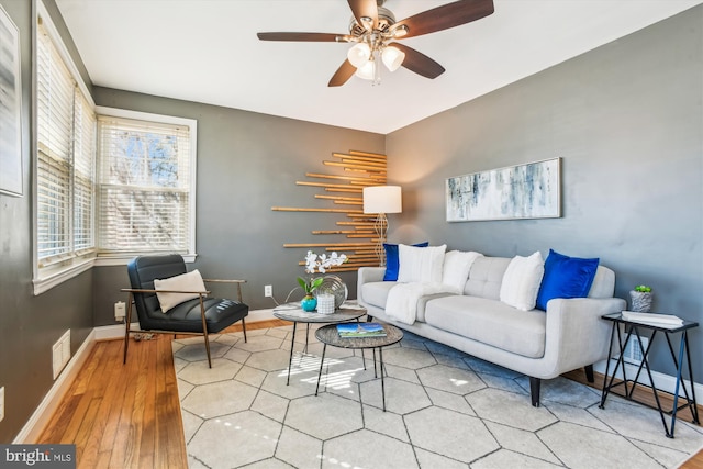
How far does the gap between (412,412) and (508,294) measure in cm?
121

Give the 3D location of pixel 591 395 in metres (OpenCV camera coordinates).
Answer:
(1.56, 1.05, 2.28)

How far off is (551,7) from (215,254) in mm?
3621

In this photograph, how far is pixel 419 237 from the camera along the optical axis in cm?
441

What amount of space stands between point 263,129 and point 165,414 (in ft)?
10.2

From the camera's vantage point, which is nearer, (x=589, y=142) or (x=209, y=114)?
(x=589, y=142)

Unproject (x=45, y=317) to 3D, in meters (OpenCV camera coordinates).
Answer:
(-1.73, 0.47, 1.98)

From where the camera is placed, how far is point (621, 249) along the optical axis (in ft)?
8.30

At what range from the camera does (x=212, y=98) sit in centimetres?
369

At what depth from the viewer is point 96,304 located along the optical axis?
3.37 m

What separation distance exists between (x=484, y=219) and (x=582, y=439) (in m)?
2.12

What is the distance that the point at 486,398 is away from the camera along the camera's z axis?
2.21m

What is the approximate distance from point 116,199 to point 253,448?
9.56 ft

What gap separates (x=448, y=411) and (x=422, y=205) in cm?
271

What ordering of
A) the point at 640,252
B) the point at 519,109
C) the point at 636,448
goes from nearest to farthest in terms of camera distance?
1. the point at 636,448
2. the point at 640,252
3. the point at 519,109

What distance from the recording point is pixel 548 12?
2223mm

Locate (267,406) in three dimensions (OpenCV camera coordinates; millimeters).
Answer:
(-499, 1023, 2084)

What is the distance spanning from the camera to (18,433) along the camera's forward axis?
158 cm

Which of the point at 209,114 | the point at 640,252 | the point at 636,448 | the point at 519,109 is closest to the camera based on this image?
the point at 636,448

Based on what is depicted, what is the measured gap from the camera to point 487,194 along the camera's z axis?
3.50 meters

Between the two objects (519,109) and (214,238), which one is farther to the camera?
(214,238)

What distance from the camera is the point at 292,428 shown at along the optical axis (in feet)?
6.07

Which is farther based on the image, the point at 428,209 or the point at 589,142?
the point at 428,209
